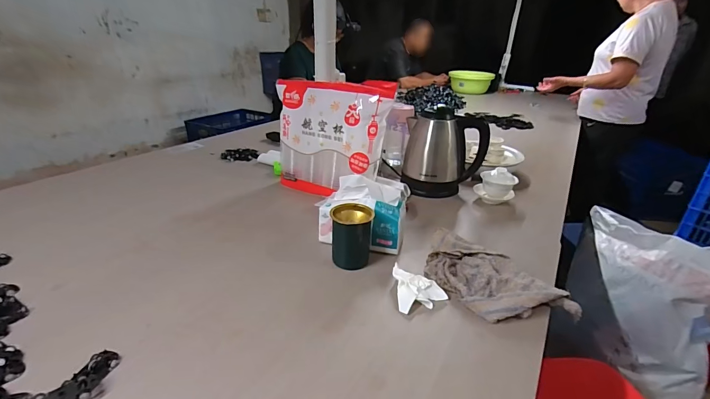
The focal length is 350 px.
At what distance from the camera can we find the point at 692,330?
0.882 meters

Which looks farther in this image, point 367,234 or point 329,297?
point 367,234

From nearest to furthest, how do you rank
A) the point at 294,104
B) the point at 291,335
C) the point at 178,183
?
the point at 291,335 < the point at 294,104 < the point at 178,183

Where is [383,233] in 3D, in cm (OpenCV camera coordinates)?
(5.4, 6.4, 65.9)

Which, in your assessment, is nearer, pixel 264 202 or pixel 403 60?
pixel 264 202

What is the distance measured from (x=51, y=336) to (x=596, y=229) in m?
1.292

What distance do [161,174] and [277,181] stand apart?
0.344 meters

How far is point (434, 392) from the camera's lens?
0.424 meters

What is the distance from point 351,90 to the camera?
31.61 inches

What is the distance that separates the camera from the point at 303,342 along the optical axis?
49.0 centimetres

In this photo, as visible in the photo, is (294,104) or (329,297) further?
(294,104)

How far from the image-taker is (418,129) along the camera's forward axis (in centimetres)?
91.6

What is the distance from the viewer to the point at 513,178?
0.884 meters

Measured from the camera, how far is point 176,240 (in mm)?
730

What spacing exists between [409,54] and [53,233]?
8.378ft

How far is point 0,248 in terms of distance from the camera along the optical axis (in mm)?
661

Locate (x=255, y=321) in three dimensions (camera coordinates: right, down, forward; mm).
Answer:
(-147, 180, 521)

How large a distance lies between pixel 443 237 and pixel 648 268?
585 millimetres

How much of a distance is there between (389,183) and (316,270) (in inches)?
14.95

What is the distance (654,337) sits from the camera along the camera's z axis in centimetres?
84.9

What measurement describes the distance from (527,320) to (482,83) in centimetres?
227.9

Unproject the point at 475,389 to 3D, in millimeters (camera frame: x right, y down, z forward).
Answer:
(147, 231, 428)

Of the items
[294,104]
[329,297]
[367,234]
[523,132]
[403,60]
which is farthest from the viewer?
[403,60]
